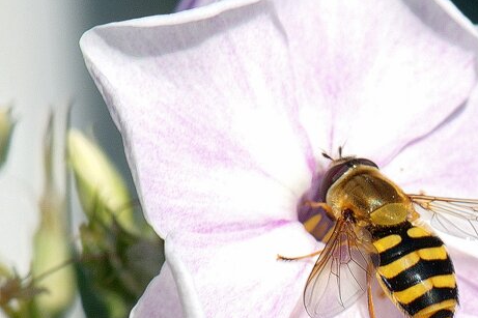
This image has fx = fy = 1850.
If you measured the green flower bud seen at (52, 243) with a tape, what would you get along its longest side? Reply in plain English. It measures roughly 0.014 m.
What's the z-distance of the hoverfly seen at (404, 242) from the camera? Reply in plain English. Somewhere near 0.116 m.
